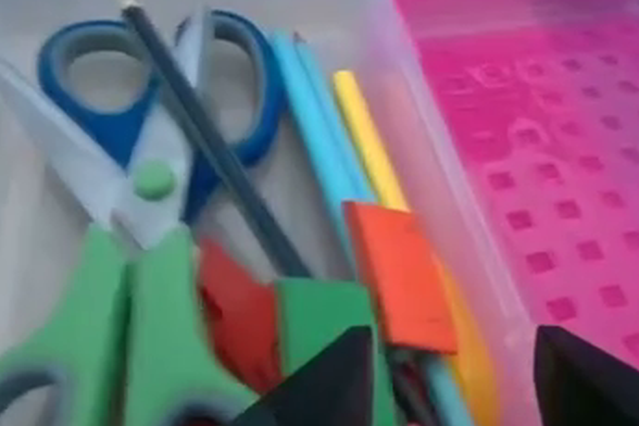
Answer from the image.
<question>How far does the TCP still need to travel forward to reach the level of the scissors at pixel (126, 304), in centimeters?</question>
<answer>3.0 centimeters</answer>
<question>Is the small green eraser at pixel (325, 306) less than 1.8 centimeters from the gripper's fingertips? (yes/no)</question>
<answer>no</answer>
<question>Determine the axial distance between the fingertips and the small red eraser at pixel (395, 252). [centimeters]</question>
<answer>4.9 centimeters</answer>
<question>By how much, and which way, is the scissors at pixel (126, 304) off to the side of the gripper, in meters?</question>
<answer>0.073 meters to the left</answer>
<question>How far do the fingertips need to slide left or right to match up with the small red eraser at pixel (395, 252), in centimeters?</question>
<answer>1.0 centimeters to the left</answer>
